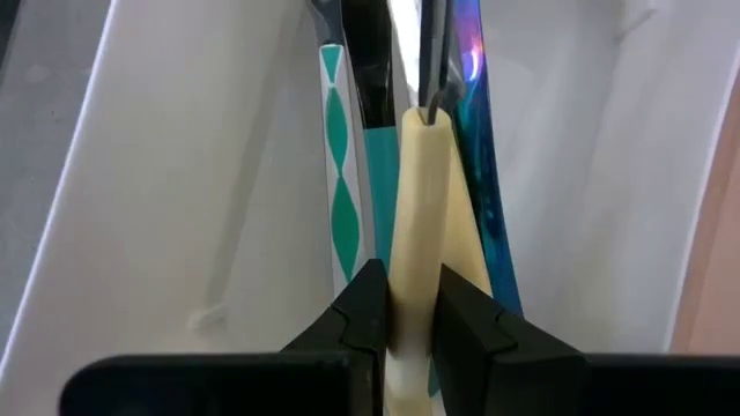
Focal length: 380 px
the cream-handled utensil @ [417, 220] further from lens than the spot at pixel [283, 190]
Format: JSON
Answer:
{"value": false}
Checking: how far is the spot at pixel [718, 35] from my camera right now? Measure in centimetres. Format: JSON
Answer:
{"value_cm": 14.2}
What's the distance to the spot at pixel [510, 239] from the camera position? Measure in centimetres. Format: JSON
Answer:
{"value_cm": 14.2}
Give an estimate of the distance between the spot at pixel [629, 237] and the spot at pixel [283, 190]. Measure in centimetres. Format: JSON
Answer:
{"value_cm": 13.3}
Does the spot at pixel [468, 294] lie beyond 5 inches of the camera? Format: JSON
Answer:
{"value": false}
